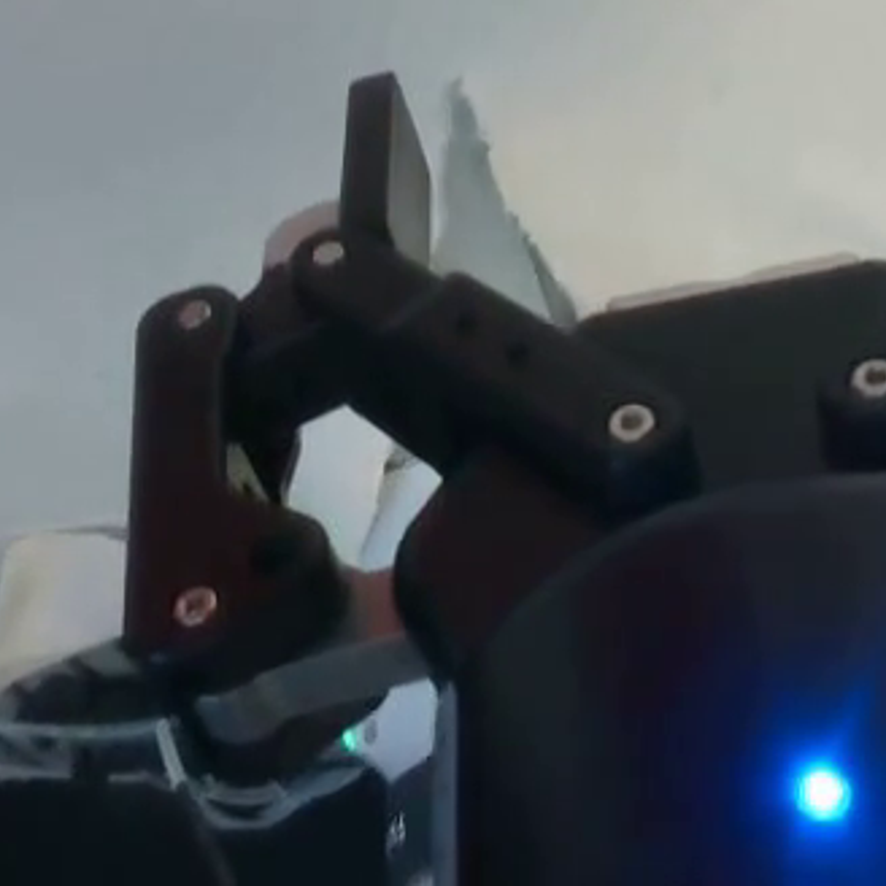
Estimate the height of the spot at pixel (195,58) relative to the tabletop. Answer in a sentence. Its height is 0.0 inches.
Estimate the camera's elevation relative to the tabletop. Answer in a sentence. The camera is at 11.9 inches.
